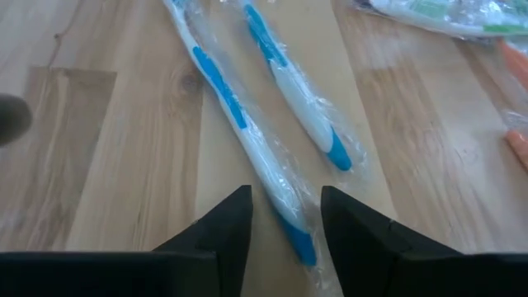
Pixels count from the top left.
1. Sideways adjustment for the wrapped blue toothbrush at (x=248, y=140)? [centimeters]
1.7 centimeters to the left
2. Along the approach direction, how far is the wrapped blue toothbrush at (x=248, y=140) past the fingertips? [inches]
approx. 0.3 inches
